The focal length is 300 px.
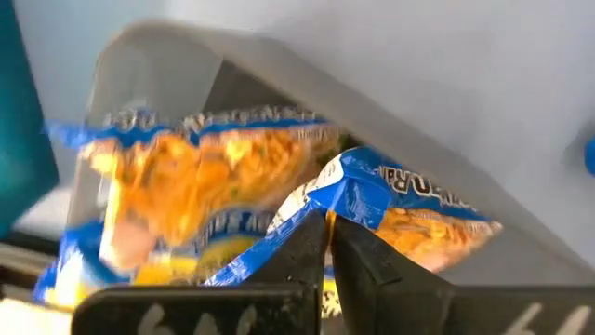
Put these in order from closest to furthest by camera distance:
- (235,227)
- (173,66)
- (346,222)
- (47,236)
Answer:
1. (346,222)
2. (235,227)
3. (173,66)
4. (47,236)

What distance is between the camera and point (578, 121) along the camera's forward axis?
0.471 feet

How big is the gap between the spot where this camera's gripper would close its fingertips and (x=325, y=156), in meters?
0.03

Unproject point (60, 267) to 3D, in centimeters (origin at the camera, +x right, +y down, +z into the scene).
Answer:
(-9.0, 3.6, 11.2)

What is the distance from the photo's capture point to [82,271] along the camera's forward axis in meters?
0.11

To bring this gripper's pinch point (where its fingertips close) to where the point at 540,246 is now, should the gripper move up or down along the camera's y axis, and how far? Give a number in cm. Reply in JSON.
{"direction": "down", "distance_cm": 2.6}

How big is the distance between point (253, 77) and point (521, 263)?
196 mm

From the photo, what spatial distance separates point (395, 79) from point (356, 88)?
1.9cm

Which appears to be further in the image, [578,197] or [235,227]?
[578,197]

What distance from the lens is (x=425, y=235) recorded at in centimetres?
12.2

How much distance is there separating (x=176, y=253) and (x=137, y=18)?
4.81 inches

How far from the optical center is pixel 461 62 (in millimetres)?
140

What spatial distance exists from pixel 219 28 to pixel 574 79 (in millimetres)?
168

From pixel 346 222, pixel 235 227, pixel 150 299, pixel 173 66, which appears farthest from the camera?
pixel 173 66

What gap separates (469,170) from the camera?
159 mm

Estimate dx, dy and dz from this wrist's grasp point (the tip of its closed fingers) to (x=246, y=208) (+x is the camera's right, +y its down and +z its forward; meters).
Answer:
(-0.032, -0.004, 0.013)

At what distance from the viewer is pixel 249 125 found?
0.378 ft

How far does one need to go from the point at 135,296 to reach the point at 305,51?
0.447 feet

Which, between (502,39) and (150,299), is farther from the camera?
(502,39)

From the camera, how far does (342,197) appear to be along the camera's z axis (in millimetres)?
93

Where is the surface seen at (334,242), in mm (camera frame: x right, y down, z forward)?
(10, 22, 91)

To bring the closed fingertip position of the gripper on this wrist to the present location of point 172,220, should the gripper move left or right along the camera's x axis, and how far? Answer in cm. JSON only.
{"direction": "left", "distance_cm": 5.5}

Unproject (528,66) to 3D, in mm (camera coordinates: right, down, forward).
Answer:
(104, -47, 136)

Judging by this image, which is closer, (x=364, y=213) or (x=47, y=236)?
(x=364, y=213)

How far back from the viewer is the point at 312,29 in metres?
0.14

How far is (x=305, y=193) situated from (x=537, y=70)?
0.12 meters

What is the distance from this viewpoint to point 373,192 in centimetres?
9.5
